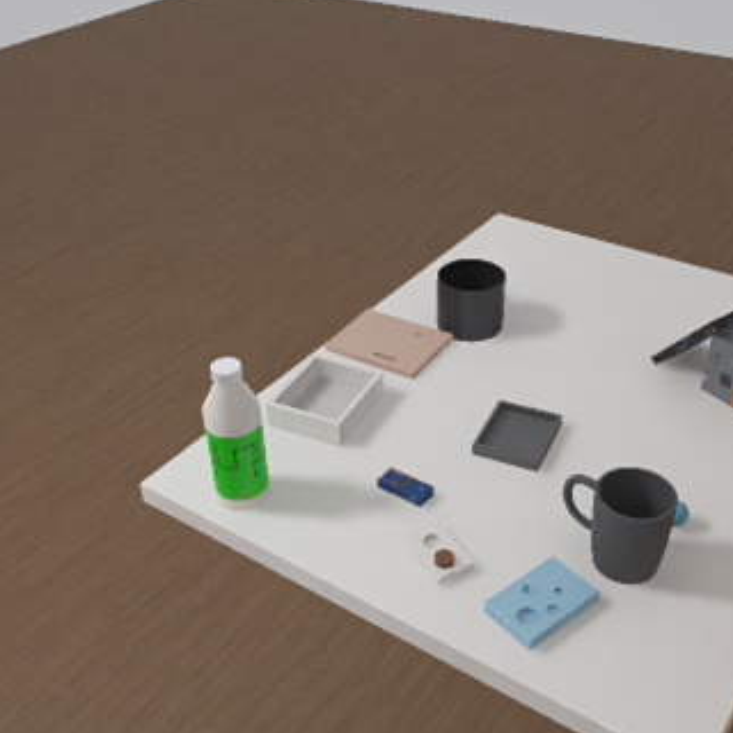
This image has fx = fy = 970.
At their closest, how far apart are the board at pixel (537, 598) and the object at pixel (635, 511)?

27 mm

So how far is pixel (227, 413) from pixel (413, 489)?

222 mm

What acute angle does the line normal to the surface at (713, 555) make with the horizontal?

90 deg

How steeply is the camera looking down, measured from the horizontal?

34 deg

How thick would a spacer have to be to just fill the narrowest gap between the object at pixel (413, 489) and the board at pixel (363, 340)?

186 mm

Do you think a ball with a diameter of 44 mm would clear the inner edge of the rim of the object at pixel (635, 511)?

yes

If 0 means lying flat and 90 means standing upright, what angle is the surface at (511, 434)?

0 deg

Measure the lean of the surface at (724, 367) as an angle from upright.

0 deg

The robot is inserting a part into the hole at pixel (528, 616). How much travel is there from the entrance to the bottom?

7 mm

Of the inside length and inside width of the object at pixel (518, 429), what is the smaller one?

69 mm

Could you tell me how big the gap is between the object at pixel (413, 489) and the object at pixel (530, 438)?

82 mm

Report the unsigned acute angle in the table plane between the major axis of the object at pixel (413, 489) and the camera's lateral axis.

38 deg

